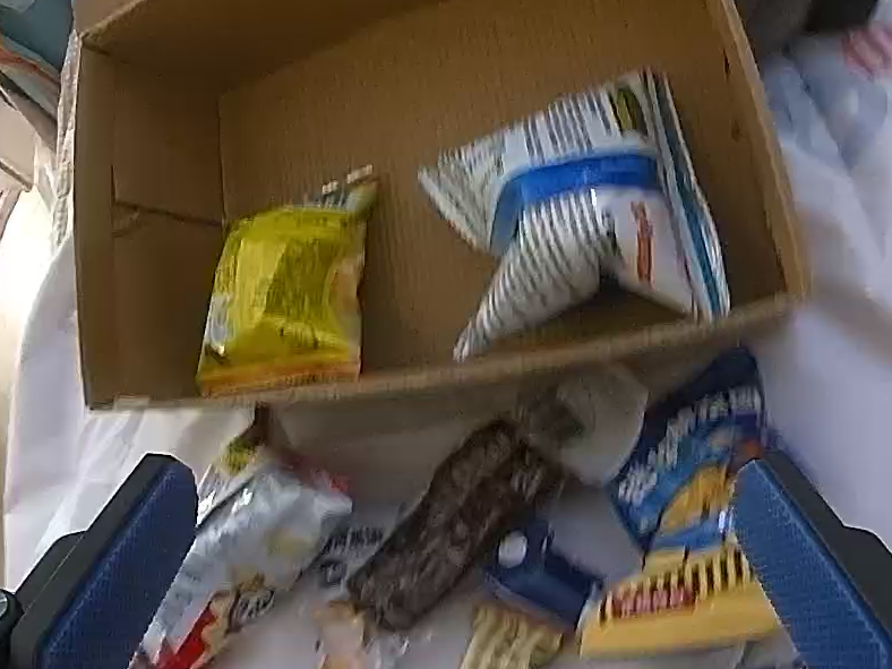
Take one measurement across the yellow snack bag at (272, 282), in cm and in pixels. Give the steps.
Actual size ≈ 6.5 cm
Edges: (214, 277), (358, 291)
Apparent size = sqrt((358 - 214)^2 + (291 - 277)^2) = 145 px
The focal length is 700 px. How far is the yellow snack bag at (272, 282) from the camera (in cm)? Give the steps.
Depth = focal length * actual size / apparent size = 700 * 6.5 / 145 = 31.4 cm
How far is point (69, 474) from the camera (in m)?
0.400
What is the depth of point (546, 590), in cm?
20.7
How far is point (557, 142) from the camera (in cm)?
24.6
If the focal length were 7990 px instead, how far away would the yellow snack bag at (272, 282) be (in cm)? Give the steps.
Depth = focal length * actual size / apparent size = 7990 * 6.5 / 145 = 358.2 cm
